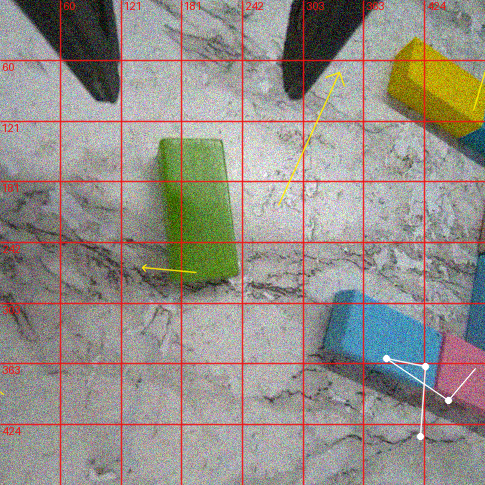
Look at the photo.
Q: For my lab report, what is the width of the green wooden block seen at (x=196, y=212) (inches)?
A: I'd estimate 1.2 inches.
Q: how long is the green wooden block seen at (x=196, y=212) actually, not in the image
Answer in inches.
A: That's around 2.4 inches.
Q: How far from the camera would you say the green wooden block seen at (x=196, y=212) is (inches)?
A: Around 5.4 inches.
